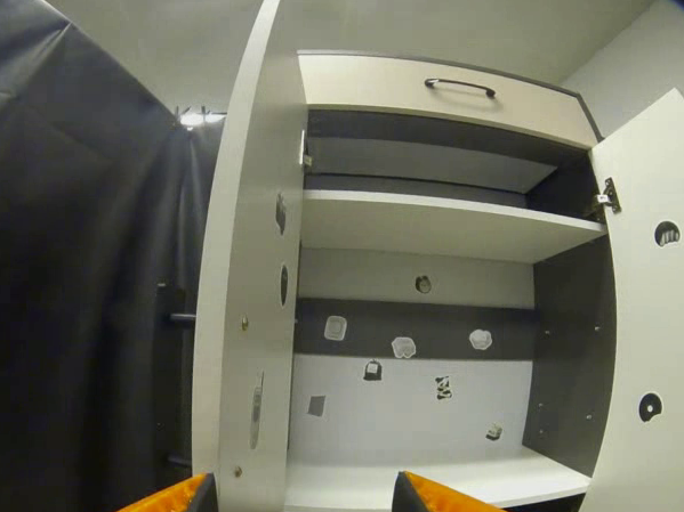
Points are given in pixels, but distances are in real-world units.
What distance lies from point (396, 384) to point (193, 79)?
48.43 inches

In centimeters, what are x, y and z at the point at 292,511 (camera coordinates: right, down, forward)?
(-5.1, 34.2, 33.0)

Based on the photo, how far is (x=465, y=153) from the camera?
585 millimetres

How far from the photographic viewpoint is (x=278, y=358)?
28.5cm

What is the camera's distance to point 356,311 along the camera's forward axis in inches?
25.24

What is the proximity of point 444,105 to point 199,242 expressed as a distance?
0.746 meters

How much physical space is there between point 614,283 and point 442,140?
0.361 metres

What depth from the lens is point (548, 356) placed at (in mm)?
588

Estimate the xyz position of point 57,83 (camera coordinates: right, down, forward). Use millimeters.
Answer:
(-515, -420, 464)

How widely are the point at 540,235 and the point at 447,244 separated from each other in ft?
0.541

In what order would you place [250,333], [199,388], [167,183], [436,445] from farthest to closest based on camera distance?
[167,183] → [436,445] → [250,333] → [199,388]

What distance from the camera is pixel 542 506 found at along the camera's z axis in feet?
1.366

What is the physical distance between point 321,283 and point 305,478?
0.376 metres

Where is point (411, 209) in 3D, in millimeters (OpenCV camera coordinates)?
(93, -73, 480)

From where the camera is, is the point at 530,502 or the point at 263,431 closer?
the point at 263,431

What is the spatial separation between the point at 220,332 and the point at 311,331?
492 millimetres

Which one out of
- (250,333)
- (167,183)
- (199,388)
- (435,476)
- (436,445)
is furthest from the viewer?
(167,183)

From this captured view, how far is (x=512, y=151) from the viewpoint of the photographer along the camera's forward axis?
1.807ft

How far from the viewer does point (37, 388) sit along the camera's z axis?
0.420 metres

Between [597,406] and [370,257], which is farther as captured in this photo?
[370,257]

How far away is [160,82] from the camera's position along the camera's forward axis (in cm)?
104.2

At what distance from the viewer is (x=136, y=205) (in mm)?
792
